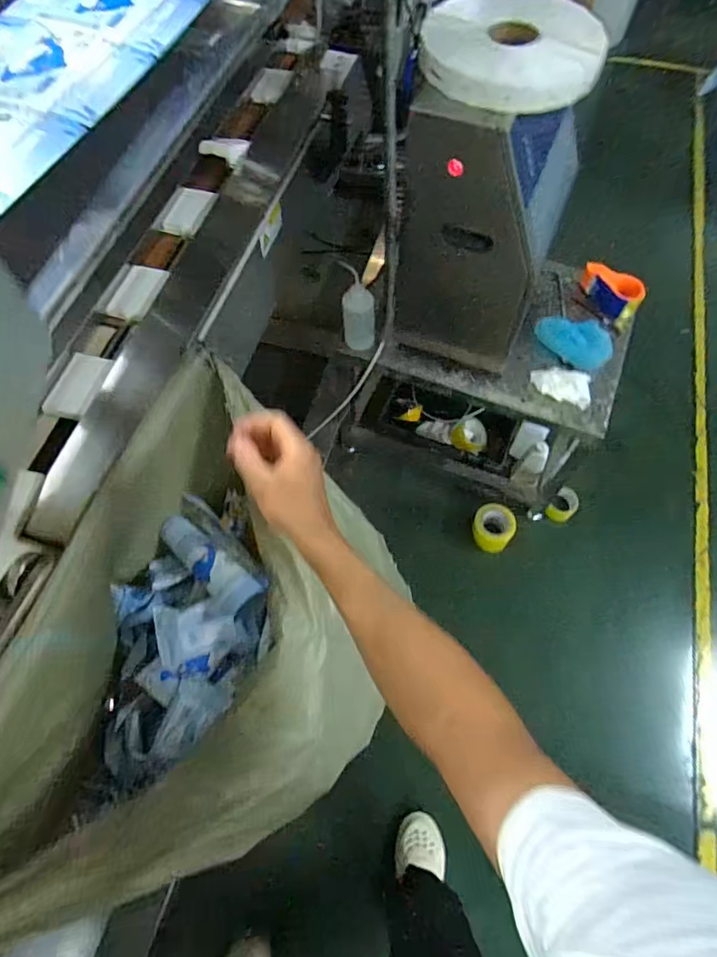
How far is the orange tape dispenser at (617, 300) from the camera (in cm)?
136.2
